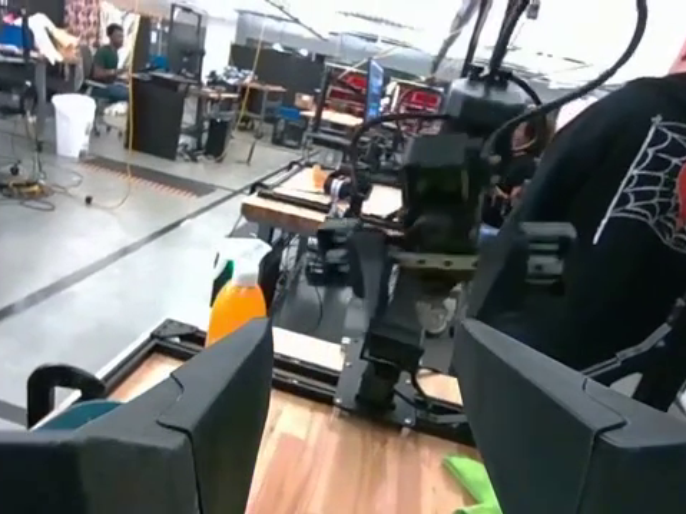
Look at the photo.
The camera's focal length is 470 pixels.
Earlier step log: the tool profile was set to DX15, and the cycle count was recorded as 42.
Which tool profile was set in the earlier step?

Tool profile DX15

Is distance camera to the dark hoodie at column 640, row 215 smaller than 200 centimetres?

Yes

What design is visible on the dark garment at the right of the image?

A white spiderweb design

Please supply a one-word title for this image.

Robotics

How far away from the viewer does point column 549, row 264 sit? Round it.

About 34 centimetres

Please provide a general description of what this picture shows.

A robot's gripper is held above a wooden work surface, with a black robotic arm mounted at its edge, a person in dark clothing nearby and a large workshop in the background.

